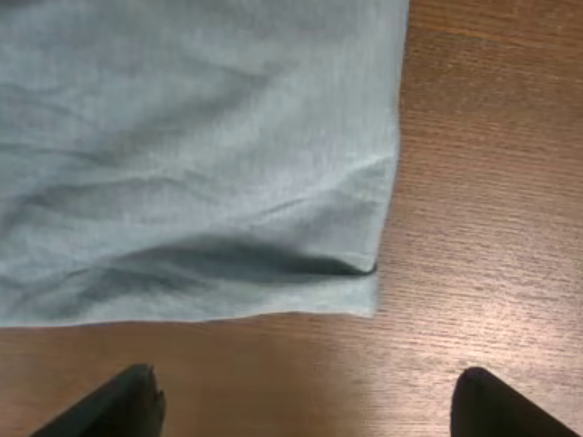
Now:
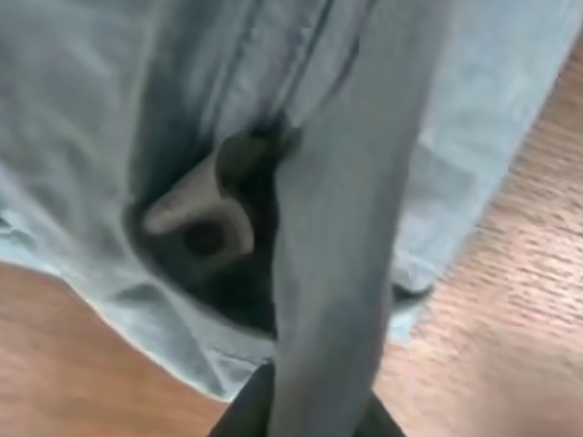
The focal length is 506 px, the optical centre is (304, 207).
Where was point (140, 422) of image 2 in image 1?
out of view
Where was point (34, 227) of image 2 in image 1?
out of view
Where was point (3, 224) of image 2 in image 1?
out of view
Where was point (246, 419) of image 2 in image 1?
on the gripper
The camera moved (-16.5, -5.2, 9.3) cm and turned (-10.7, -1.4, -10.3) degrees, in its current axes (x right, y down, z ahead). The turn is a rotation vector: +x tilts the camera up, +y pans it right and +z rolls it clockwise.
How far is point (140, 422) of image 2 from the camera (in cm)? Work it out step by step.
Match in image 1: out of view, so can't triangulate
Depth ≈ 18.1 cm
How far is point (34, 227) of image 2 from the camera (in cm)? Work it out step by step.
Match in image 1: out of view, so can't triangulate
Depth ≈ 14.2 cm
